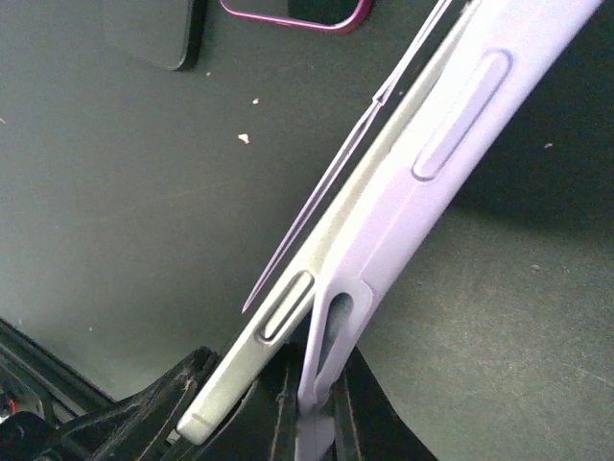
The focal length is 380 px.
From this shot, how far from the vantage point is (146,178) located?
222 millimetres

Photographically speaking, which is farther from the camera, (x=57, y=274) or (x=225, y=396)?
(x=57, y=274)

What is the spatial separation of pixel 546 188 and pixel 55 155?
305 millimetres

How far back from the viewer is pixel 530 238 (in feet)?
0.405

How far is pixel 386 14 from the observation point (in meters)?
0.131

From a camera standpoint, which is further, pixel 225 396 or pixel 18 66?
pixel 18 66

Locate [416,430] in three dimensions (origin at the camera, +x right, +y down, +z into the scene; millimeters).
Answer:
(50, 87, 163)

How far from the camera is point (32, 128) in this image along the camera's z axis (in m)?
0.282

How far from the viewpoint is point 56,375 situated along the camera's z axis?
1.217ft

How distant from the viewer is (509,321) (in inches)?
5.23

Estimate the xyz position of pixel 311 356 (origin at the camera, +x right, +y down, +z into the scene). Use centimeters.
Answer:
(0.1, 2.2, 6.6)

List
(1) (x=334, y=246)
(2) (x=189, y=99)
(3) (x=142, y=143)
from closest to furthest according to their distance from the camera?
(1) (x=334, y=246) < (2) (x=189, y=99) < (3) (x=142, y=143)

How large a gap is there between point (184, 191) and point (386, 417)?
0.570ft

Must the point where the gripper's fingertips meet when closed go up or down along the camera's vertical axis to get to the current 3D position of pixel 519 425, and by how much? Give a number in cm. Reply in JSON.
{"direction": "down", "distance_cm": 4.0}

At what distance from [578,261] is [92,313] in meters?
0.318

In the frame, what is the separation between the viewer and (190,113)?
191 mm

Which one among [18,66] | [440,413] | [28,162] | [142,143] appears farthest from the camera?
[28,162]

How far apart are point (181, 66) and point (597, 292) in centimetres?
19.3

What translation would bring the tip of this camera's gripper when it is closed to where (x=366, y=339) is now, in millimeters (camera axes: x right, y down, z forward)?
(25, 14, 71)

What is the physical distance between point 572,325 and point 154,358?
0.246 meters

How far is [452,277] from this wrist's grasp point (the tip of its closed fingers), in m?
0.071

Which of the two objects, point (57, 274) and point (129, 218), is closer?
point (129, 218)

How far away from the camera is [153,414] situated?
0.284 ft

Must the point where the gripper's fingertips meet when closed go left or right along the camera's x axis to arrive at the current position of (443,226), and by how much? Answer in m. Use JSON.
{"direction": "right", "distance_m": 0.049}

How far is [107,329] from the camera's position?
29.0 centimetres

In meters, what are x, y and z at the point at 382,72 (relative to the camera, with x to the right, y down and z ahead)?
(0.029, -0.058, 0.136)

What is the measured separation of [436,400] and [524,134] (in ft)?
0.355
